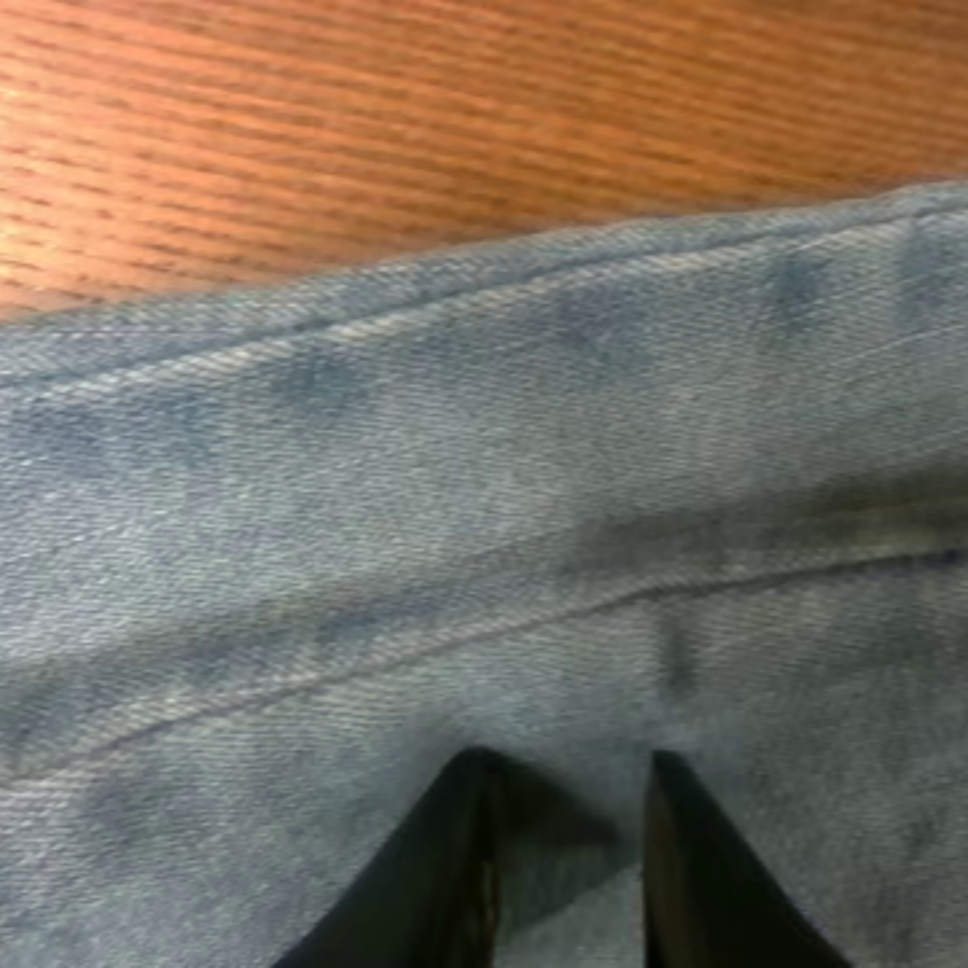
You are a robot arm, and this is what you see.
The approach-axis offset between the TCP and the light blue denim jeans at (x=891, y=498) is 21 mm.
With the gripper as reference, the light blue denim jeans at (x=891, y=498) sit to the right.
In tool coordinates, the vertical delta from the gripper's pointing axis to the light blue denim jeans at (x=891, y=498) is 25 mm up.
